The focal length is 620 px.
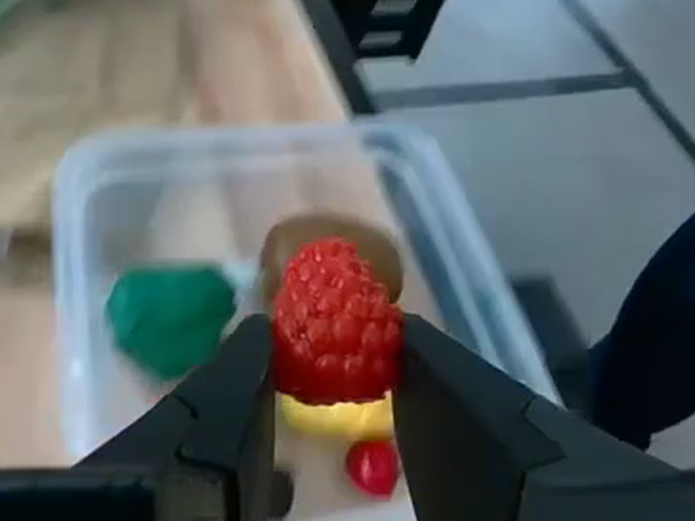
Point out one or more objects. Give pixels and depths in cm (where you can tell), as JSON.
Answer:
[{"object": "brown ball", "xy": [298, 239]}, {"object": "red raspberry", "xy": [336, 321], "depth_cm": 9.8}]

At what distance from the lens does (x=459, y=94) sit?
182.8cm

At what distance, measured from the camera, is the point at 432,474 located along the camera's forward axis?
87 mm

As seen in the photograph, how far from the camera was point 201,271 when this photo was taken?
0.853 feet

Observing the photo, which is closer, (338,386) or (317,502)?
(338,386)

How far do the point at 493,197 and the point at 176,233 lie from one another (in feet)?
4.589

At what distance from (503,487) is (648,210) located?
1865 millimetres

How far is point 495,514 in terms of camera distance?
69mm

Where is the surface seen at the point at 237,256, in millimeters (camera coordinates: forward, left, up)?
(314, 57, 2)

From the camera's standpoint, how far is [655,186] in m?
1.816

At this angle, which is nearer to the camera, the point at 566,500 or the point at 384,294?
the point at 566,500

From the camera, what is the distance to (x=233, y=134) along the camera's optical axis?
0.268 m

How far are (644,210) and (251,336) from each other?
72.66 inches

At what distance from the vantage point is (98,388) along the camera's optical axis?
0.663ft

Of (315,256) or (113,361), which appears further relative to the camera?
(113,361)

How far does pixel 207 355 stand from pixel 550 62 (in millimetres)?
2043

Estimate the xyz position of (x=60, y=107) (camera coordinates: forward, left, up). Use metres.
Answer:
(0.331, 0.162, 0.086)

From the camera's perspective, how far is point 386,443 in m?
0.265
